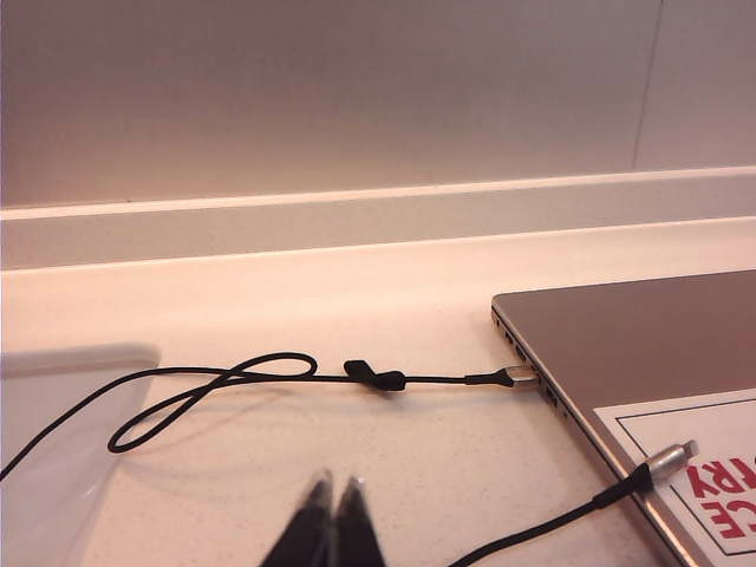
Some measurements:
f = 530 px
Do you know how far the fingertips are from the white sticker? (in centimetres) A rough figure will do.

19 centimeters

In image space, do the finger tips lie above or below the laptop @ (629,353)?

below

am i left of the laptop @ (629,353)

yep

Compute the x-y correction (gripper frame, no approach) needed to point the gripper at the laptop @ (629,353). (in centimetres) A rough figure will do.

right: 15 centimeters / down: 11 centimeters

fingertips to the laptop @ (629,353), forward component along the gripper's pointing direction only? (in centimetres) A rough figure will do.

19 centimeters

